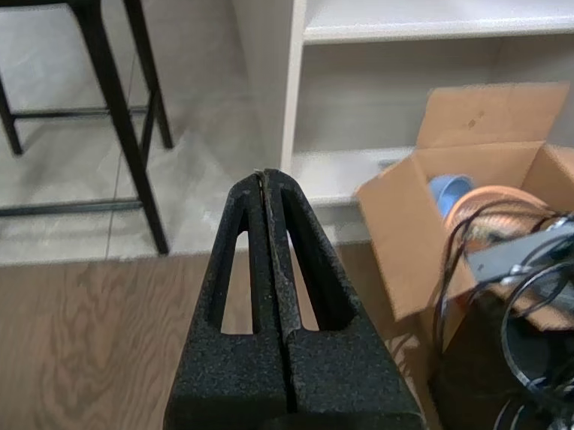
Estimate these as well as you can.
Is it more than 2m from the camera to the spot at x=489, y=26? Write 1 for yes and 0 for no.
0

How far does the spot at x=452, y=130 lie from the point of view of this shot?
approx. 0.899m

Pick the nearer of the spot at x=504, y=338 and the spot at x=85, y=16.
the spot at x=504, y=338

